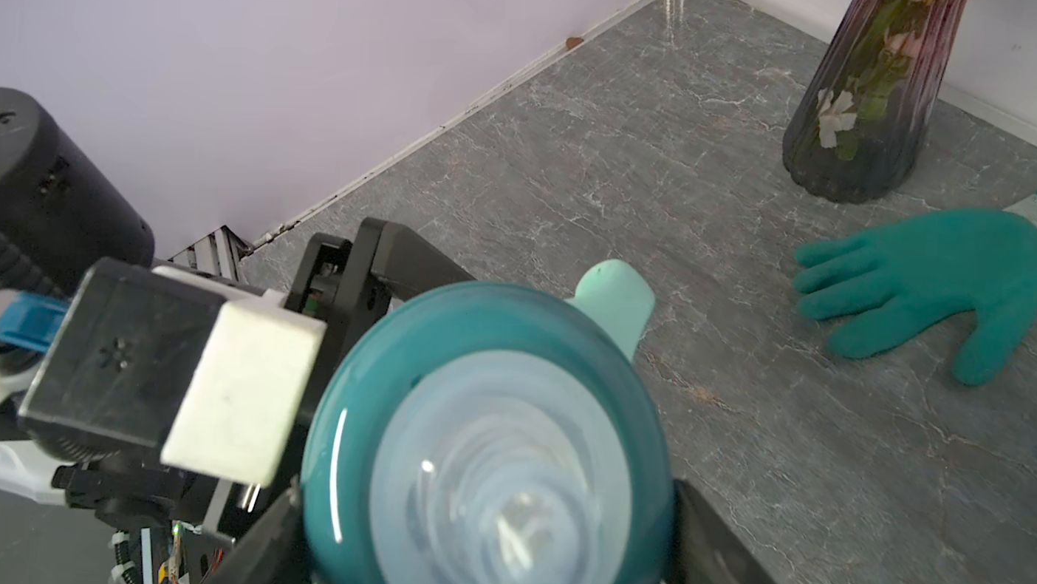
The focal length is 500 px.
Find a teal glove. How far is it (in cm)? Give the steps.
Position in the image: (943, 263)
Edges: (953, 210), (985, 381)
Size in pixels = √((985 − 953)² + (381 − 210)²) = 174 px
True size ≈ 13.2 cm
Distance from the camera = focal length × true size ÷ size in pixels = 500 × 13.2 ÷ 174 = 37.9 cm
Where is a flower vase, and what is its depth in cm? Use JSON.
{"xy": [854, 137], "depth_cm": 39.9}
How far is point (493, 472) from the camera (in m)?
0.077
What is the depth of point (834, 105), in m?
0.397
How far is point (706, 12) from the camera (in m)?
0.632
